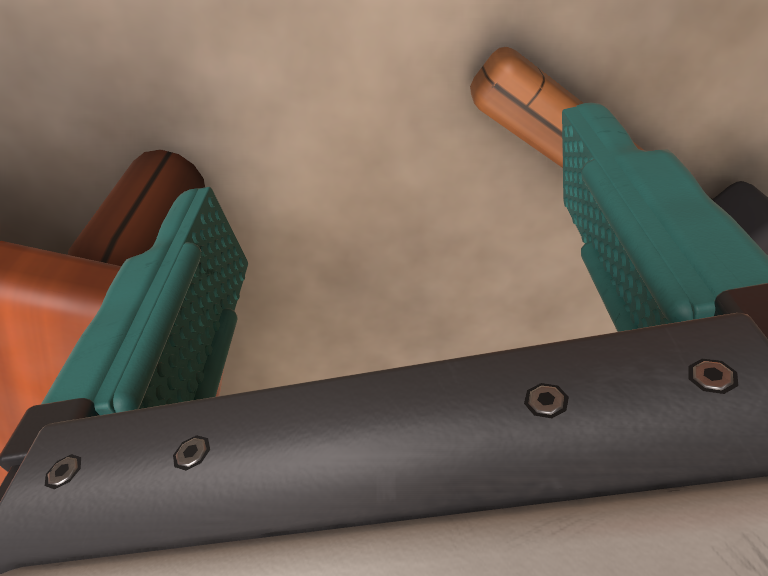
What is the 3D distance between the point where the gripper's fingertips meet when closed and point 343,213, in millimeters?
186

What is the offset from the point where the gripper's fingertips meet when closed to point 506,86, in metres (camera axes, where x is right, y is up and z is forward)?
(0.056, 0.069, 0.104)

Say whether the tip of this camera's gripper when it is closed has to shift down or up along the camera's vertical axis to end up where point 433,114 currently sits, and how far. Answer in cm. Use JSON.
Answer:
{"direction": "up", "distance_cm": 6.8}

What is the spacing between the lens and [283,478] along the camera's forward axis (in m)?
0.061

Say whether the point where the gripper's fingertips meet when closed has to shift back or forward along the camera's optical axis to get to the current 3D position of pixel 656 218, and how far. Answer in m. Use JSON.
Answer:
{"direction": "back", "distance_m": 0.055}

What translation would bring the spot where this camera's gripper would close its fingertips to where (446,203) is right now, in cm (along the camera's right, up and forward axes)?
(3.7, 2.5, 17.9)

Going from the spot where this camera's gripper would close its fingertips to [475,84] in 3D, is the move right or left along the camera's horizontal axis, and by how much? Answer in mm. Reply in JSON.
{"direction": "right", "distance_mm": 44}

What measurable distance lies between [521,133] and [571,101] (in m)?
0.028

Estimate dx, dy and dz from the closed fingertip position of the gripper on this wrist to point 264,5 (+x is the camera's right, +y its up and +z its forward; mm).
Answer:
(-59, 108, 106)

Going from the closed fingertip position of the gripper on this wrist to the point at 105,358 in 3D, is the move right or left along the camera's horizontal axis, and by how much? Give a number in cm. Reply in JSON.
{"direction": "left", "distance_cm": 5.3}

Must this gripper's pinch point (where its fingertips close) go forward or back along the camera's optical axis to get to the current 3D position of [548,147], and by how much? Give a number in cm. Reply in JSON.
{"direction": "forward", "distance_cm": 12.6}

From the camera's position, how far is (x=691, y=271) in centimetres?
8.4

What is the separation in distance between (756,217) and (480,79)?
0.163 meters

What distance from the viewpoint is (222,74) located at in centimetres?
27.9

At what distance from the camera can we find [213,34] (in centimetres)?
26.6

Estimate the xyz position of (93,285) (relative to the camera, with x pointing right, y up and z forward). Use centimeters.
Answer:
(-10.5, 0.1, 19.5)

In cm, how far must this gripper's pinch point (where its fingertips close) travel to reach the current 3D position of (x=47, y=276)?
13.0

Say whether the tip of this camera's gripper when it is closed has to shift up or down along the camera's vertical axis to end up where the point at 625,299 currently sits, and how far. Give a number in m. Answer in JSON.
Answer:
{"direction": "down", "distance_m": 0.029}

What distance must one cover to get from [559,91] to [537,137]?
23mm

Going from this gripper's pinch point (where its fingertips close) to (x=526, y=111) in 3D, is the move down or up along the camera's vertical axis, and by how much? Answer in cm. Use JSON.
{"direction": "up", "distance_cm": 6.0}
